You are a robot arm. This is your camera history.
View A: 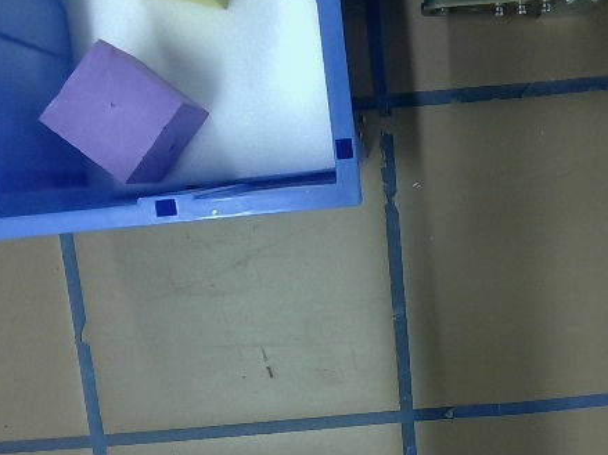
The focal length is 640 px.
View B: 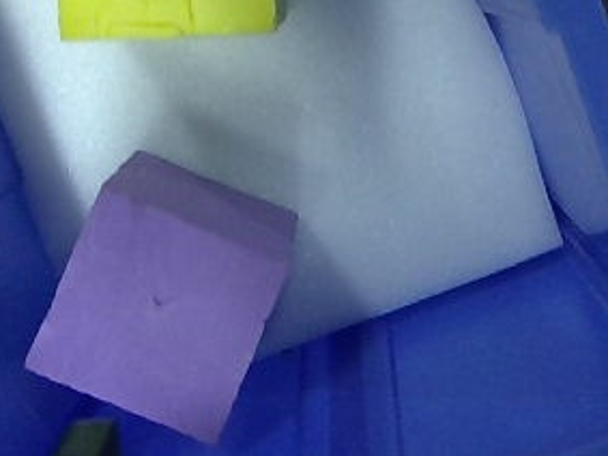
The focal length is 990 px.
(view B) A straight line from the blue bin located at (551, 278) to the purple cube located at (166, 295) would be 0.132 m long.
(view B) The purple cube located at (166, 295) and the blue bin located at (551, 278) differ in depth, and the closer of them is the purple cube.
